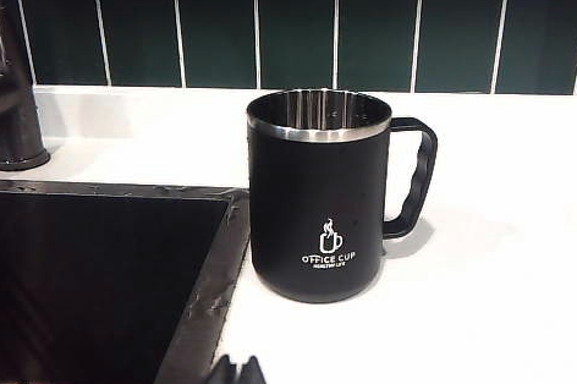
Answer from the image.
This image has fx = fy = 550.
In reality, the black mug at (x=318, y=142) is 11.3 cm wide.
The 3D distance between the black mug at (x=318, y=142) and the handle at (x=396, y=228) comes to 10.3 cm.
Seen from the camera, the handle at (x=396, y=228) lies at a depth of 35.7 cm.
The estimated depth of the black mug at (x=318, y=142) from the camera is 28.7 cm.
